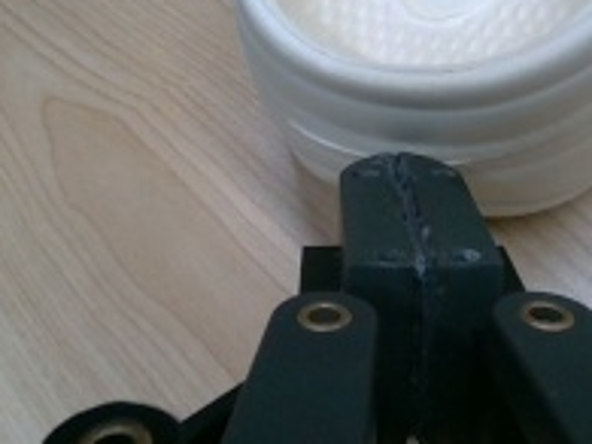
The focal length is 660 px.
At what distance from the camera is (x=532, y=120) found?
89 mm

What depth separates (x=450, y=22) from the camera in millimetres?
102

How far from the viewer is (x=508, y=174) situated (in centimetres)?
10.0

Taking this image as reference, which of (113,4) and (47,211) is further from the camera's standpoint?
(113,4)

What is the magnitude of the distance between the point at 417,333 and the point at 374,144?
34 mm

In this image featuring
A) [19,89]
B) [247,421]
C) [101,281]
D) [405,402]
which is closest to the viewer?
[247,421]

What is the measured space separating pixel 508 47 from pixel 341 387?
5.8cm

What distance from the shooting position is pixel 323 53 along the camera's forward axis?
9.3 centimetres

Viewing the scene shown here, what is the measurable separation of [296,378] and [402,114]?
4.4cm

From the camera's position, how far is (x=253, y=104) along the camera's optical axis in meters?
0.159

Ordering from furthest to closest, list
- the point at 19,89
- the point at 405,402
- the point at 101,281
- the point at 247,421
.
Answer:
the point at 19,89
the point at 101,281
the point at 405,402
the point at 247,421

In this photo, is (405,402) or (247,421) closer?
(247,421)

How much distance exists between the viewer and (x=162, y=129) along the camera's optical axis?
0.535 feet

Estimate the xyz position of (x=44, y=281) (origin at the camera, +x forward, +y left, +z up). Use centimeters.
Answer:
(15.4, 5.6, -1.3)

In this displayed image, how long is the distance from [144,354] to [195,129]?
5.4 cm

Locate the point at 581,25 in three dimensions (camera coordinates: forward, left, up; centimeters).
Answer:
(8.2, -3.7, 2.5)

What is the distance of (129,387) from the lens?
139mm

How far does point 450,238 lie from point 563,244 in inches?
2.31

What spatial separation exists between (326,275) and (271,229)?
0.058 m

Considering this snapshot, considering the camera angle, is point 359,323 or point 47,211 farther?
point 47,211

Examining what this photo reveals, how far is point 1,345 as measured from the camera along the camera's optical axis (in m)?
0.150

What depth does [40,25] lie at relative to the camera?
7.39 inches

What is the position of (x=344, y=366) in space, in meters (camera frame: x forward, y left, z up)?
(0.065, -0.005, -0.014)
